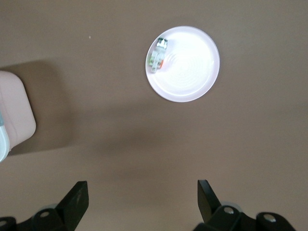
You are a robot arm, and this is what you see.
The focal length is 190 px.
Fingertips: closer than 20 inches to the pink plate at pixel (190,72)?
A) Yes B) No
A
